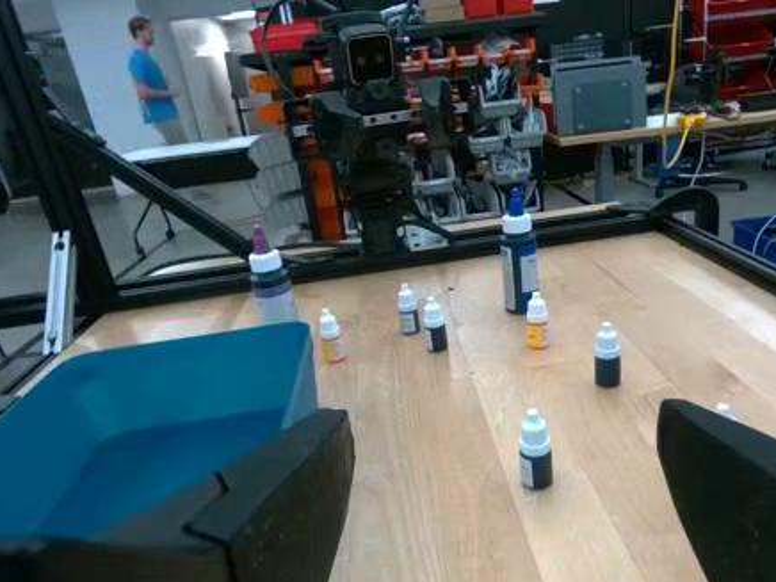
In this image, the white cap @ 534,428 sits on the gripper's right.
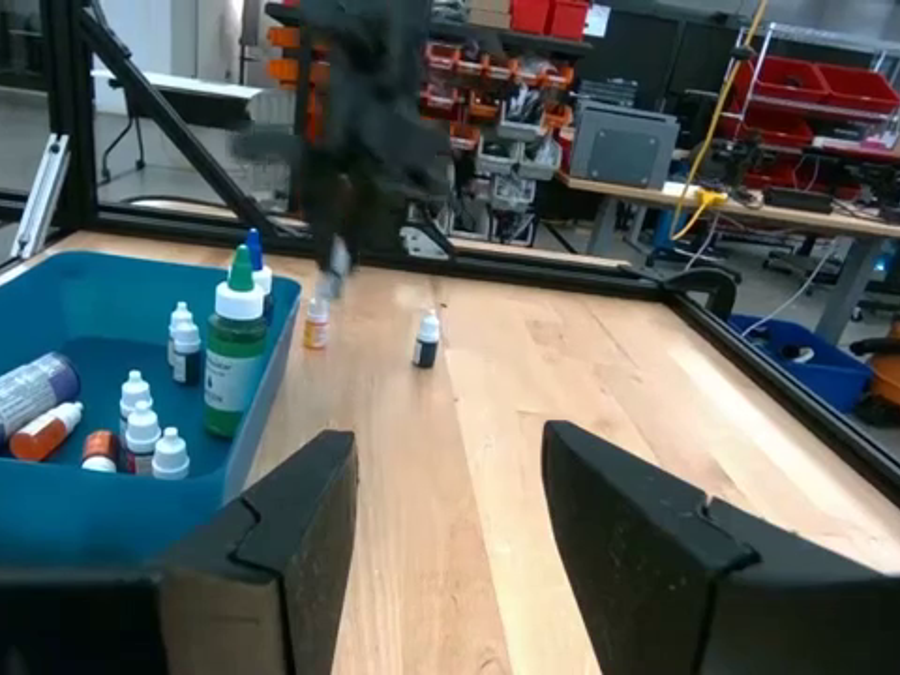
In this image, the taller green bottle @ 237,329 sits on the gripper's left.
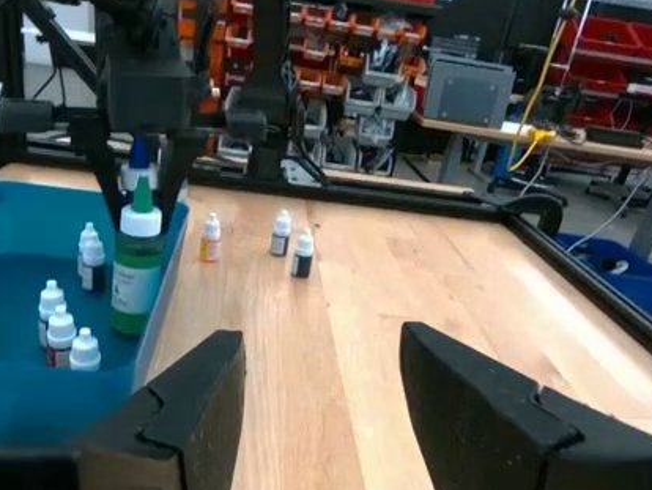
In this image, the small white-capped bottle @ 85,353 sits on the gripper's left.
